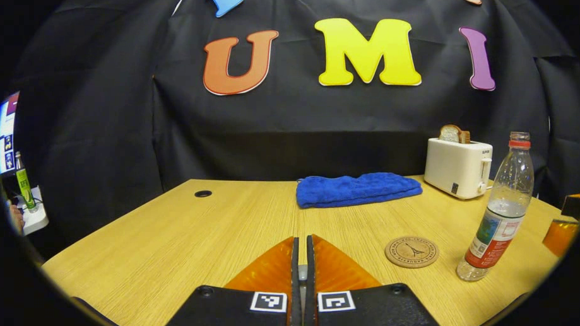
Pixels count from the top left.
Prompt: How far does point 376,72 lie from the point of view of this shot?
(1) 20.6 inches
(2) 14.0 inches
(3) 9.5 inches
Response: 1

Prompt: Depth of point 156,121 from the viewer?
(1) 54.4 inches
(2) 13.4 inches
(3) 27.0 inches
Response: 3

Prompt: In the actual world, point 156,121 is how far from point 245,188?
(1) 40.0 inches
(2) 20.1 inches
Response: 2

